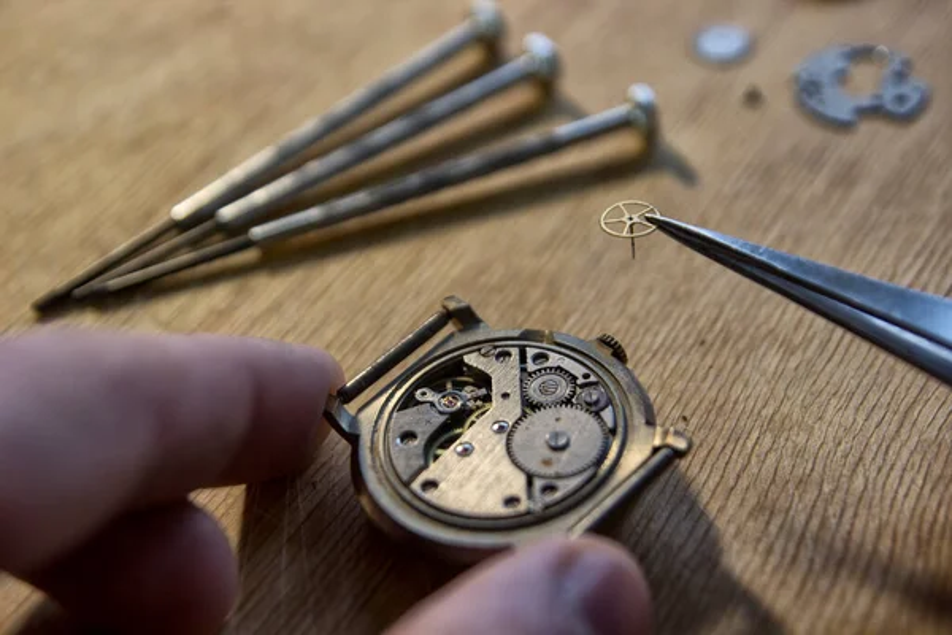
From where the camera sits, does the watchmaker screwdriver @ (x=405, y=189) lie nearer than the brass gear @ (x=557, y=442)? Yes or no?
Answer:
no
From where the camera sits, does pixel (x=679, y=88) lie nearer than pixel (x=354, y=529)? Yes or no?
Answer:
no
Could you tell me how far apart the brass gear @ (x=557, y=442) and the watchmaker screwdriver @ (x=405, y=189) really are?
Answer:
Straight line: 5.3 centimetres.
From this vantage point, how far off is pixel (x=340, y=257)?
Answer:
Roughly 19.9 centimetres.
